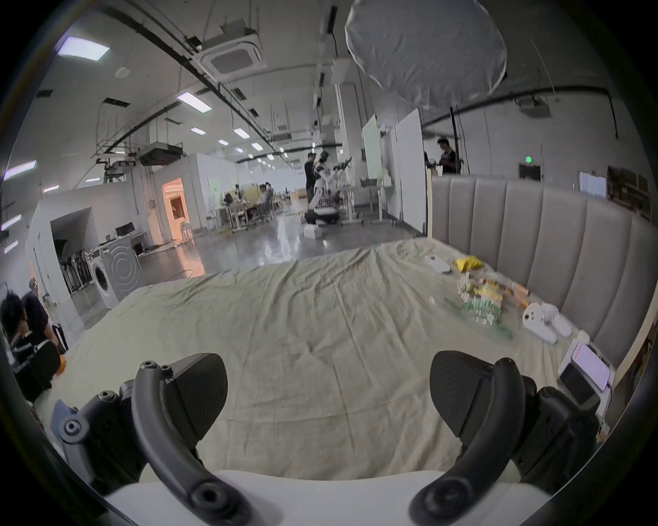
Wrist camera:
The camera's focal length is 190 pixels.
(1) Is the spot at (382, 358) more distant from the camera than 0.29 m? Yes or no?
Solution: Yes.
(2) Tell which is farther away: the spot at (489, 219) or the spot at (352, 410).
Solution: The spot at (489, 219).
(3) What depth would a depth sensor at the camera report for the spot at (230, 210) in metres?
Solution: 5.467 m.
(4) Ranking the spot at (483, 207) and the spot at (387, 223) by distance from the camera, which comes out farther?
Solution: The spot at (387, 223).
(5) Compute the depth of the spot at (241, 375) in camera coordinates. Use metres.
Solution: 0.350 m.
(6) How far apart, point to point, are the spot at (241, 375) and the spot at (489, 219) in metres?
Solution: 0.923 m.
